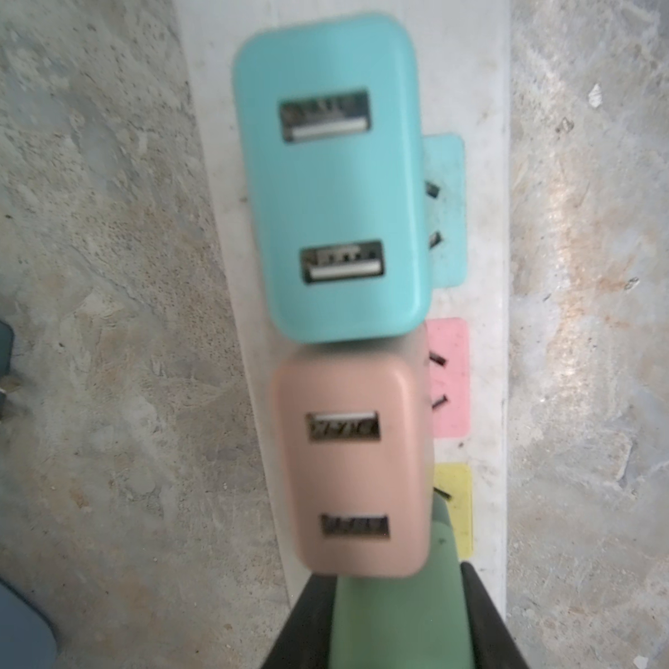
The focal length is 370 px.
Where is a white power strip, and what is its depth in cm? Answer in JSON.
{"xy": [488, 87], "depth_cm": 8.7}
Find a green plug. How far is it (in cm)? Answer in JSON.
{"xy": [396, 619], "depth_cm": 6.6}
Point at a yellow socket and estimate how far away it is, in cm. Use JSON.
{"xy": [460, 509], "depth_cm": 11.9}
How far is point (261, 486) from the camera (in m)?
0.157
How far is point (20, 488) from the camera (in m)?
0.166
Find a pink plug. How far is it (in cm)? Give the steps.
Location: (355, 463)
Opposite edges: (346, 349), (370, 576)
Size in pixels = √((370 − 346)² + (576 − 349)²) = 228 px
Actual size ≈ 4.0 cm
Distance from the camera = focal length × actual size ÷ size in pixels = 370 × 4.0 ÷ 228 = 6.5 cm
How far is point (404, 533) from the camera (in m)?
0.066
